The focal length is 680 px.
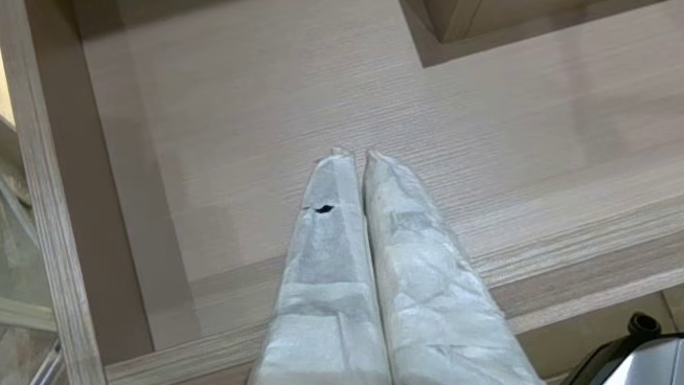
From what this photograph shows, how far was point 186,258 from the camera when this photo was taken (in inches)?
17.82

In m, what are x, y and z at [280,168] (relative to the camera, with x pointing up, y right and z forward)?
(0.016, -0.044, 0.473)

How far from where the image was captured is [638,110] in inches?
19.65

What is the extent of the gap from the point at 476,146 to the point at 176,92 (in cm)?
21.9

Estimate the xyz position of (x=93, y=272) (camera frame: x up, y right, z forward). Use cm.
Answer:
(-4.3, -13.2, 34.5)

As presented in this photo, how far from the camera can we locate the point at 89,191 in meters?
0.384

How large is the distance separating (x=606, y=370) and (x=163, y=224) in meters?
0.320

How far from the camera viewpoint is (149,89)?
1.578ft

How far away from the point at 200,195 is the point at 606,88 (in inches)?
11.93

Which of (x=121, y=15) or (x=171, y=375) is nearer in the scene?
(x=171, y=375)

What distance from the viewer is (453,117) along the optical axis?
490mm

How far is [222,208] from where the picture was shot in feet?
1.520

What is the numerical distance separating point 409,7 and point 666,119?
0.202 metres

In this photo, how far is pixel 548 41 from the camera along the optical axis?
0.508 m

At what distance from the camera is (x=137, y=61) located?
48.6 centimetres

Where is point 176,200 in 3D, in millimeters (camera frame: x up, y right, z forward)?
(-6, -117, 462)

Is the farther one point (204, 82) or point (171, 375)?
point (204, 82)

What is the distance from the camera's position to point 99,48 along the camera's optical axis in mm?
486

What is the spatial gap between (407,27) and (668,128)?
7.91 inches

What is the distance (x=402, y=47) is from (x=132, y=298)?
262mm
